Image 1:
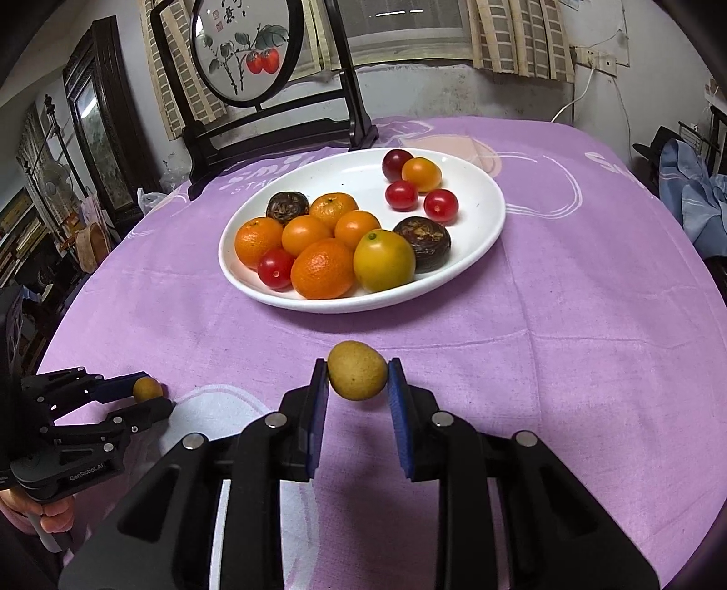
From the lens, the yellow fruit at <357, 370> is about 11cm away.
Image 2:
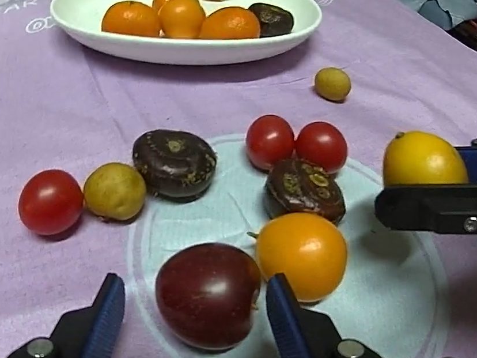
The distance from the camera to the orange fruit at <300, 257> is 12cm.
